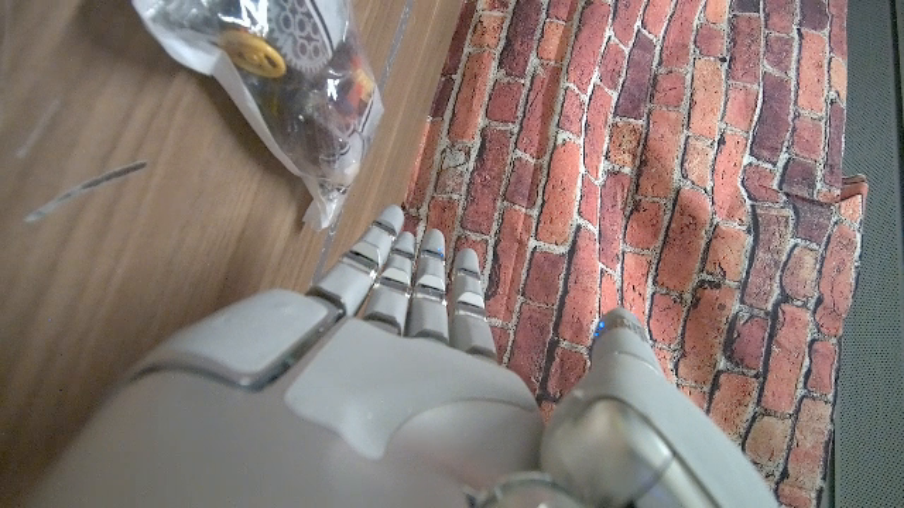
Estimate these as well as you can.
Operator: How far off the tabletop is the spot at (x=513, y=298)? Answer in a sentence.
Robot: It's 0.235 metres up.
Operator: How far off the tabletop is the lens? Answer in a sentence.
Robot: The camera is at 0.123 metres.
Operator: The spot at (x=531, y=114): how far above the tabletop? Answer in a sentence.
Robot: Its height is 0.192 metres.
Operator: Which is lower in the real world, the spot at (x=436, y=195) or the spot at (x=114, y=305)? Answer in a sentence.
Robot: The spot at (x=114, y=305) is lower.
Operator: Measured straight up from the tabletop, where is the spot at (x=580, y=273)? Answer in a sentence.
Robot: It's 0.334 metres up.
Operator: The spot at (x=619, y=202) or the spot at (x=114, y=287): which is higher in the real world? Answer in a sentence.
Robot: It's the spot at (x=619, y=202).
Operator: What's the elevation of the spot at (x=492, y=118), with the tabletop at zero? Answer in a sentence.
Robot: It's 0.124 metres up.
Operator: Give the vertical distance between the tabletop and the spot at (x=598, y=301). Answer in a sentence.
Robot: It's 0.375 metres up.
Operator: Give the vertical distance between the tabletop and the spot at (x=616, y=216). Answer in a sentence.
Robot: Its height is 0.401 metres.
